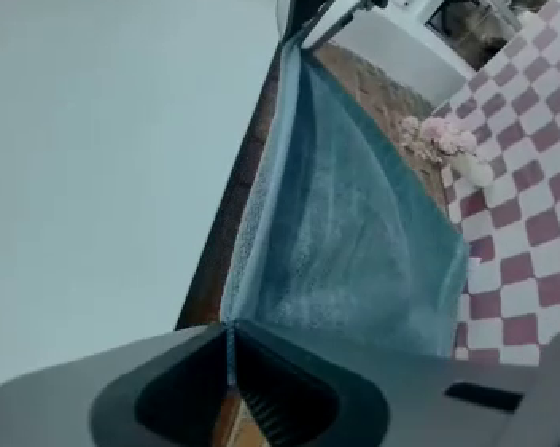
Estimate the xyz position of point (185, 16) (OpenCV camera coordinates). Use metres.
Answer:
(-0.181, -0.441, 0.375)

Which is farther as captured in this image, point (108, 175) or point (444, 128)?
point (444, 128)

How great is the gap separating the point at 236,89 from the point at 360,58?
2.789 ft

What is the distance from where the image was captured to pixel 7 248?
151mm

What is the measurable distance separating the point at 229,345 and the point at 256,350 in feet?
0.061

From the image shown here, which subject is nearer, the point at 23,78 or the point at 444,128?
the point at 23,78

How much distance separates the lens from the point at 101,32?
280 mm

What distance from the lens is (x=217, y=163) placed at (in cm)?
28.9

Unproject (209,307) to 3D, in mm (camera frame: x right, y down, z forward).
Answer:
(-102, 129, 343)

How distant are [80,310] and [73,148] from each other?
0.192m

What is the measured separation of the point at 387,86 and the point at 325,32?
834 mm

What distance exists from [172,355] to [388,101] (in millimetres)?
1018

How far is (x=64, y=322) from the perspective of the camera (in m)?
0.165

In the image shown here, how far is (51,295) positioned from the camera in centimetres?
16.5

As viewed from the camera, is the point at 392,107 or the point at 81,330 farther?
the point at 392,107

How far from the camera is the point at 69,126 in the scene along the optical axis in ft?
0.710

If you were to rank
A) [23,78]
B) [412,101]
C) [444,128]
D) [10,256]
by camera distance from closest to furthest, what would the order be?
[10,256]
[23,78]
[444,128]
[412,101]

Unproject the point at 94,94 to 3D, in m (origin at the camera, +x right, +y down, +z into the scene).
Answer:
(-0.254, -0.182, 0.243)

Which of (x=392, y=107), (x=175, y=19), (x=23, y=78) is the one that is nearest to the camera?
(x=23, y=78)

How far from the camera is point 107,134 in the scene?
0.778ft

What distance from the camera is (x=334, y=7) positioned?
209 mm

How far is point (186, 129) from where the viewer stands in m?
0.286

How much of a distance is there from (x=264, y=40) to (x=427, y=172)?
2.076 ft
